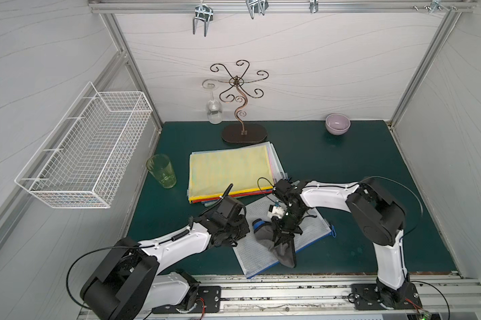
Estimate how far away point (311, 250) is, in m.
0.853
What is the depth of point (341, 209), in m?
0.601
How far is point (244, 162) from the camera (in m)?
1.088
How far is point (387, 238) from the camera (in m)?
0.512
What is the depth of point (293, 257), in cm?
82.9
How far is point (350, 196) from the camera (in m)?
0.544
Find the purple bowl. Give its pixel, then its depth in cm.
(337, 124), 120.2 cm
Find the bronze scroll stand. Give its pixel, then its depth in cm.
(234, 134), 118.0 cm
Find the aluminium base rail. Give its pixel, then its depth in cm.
(440, 296), 68.9 cm
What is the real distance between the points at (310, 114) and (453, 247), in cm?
78.3
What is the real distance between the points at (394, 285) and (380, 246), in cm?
18.0
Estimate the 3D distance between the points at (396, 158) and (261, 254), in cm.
74.4
